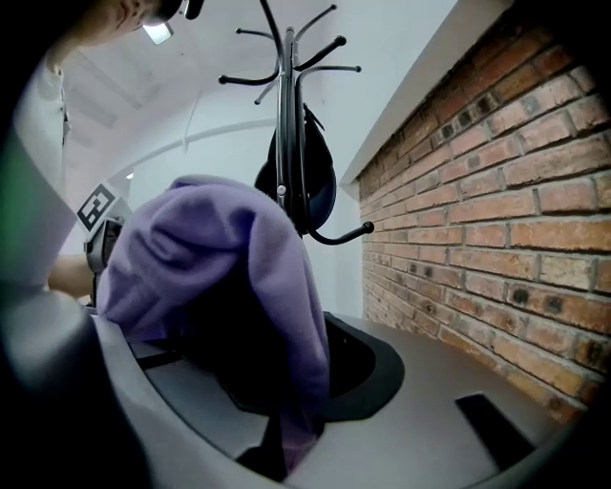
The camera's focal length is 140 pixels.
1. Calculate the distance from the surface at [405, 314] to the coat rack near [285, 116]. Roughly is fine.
0.72 m
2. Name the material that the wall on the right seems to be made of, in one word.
Brick
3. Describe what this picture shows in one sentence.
A fisheye view shows a purple cloth draped in front of the camera over a grey surface, with a black coat rack behind it and a brick wall on the right.
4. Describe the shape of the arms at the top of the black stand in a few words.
Curved hooks with rounded tips
